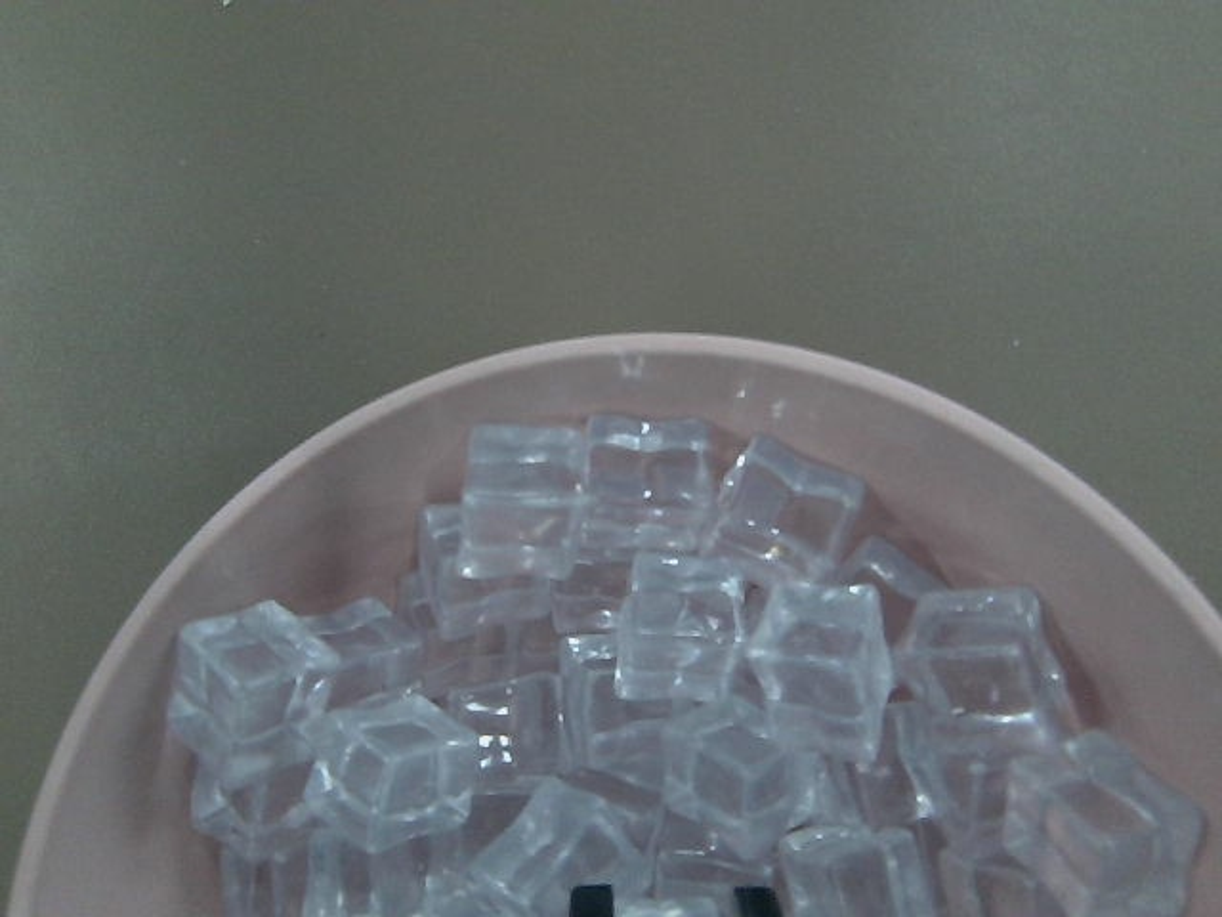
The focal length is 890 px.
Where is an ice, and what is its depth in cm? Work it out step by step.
Position in the image: (816, 650)
Endpoints: (816, 750), (821, 587)
Size in the image = sqrt((821 - 816)^2 + (750 - 587)^2) = 163 px
Real size: about 3.0 cm
Distance = focal length * real size / size in the image = 890 * 3.0 / 163 = 16.4 cm
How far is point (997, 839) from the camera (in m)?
0.168
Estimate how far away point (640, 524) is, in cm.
17.7
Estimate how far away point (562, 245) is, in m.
0.262
